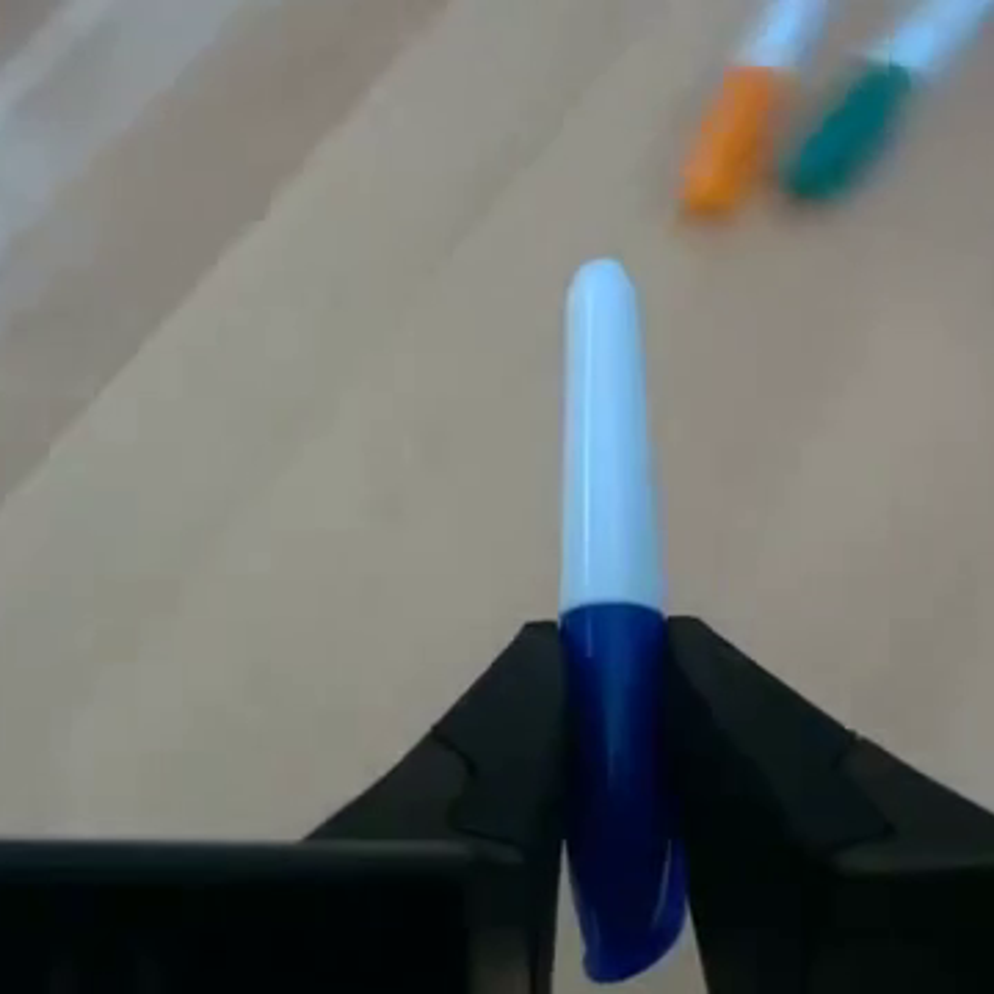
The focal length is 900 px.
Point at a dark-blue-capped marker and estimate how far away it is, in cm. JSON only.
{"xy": [630, 882], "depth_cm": 8.3}
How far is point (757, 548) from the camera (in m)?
0.18
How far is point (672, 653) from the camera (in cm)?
9.2
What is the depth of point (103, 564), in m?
0.18
